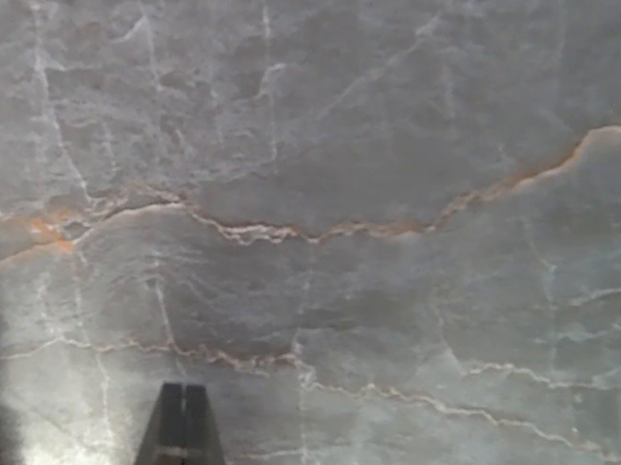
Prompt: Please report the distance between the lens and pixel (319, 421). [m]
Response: 0.123 m.

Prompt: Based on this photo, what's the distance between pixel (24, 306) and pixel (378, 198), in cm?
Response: 7.7 cm.

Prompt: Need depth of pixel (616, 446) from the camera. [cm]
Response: 13.9 cm.

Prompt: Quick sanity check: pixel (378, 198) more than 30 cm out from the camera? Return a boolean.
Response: False

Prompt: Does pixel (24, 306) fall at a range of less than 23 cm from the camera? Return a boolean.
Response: True

